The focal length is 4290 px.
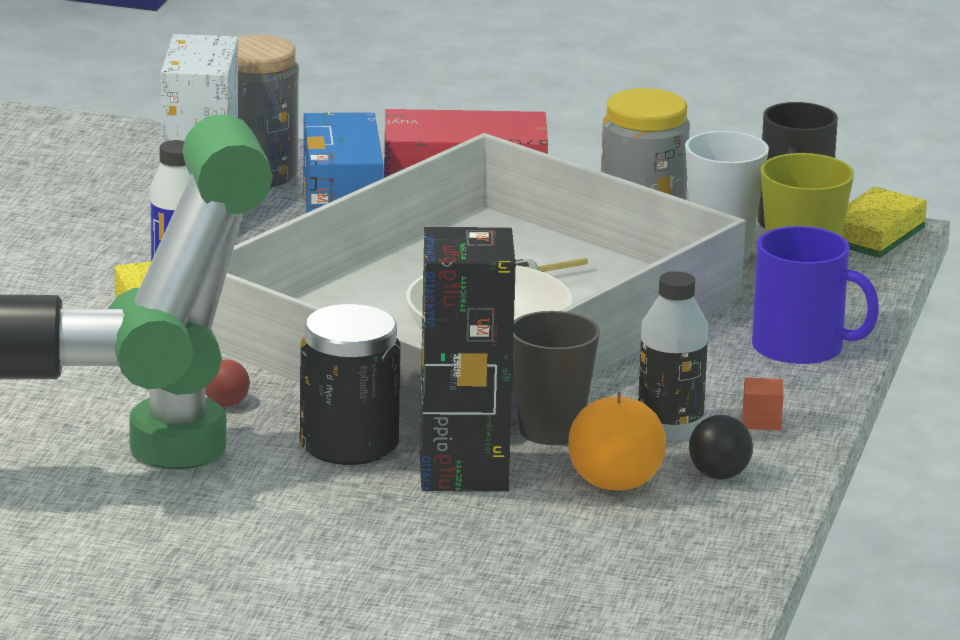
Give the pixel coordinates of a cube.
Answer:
(763, 403)

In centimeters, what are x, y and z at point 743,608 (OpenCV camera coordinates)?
(20.5, 22.4, 333.5)

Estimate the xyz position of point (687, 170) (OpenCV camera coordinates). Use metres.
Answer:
(0.189, -0.136, 3.909)

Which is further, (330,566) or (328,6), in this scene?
(328,6)

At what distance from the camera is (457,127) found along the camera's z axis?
4.039 meters

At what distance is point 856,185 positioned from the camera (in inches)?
230.23

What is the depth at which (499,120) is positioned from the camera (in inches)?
159.72

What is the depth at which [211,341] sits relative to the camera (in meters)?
3.487

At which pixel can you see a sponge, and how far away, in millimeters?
[882,221], 3953 millimeters

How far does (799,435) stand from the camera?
3.611 m

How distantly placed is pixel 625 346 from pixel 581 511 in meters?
0.294

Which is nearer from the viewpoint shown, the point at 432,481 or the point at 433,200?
the point at 432,481

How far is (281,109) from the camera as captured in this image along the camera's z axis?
4026 millimetres

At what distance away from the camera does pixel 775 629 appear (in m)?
3.307

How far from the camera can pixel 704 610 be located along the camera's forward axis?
10.926 ft

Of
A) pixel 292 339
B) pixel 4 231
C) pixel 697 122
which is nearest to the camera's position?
pixel 292 339

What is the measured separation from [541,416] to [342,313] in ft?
0.616

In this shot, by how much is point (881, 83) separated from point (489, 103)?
576mm

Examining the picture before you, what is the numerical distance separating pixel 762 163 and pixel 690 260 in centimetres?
16.0
